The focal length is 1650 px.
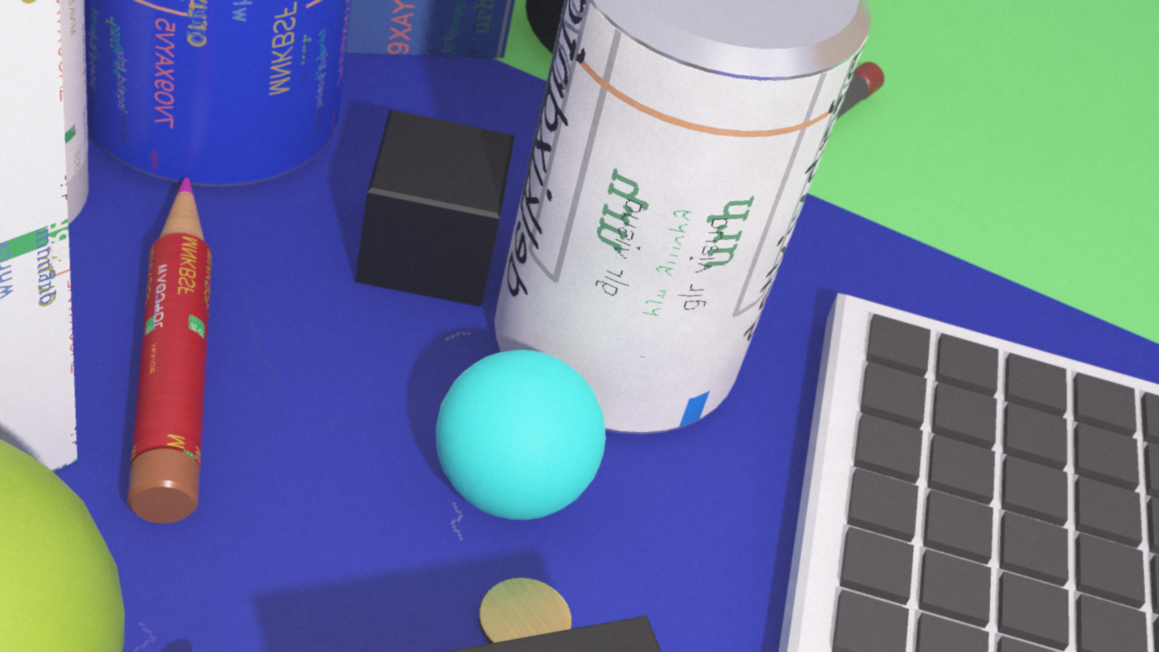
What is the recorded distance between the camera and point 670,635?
0.38 metres

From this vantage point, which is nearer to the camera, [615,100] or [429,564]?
[615,100]

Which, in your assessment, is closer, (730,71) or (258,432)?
(730,71)

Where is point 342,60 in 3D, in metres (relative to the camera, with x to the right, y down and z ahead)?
(-0.066, -0.073, 0.458)

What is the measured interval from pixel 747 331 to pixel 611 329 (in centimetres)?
3.9

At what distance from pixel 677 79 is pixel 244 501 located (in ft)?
0.47

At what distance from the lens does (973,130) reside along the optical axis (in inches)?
21.48

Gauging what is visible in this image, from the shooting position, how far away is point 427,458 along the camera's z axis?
40.4 centimetres

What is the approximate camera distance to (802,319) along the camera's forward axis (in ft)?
1.52

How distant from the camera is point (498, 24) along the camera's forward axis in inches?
20.12

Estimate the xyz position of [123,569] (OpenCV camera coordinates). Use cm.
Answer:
(-10.1, 5.4, 36.6)

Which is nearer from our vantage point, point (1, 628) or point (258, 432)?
point (1, 628)

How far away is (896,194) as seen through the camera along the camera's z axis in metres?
0.51

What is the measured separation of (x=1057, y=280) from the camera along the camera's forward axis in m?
0.50

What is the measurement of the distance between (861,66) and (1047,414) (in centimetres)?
15.6

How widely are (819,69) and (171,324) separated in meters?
0.17

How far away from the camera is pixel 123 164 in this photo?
456 millimetres
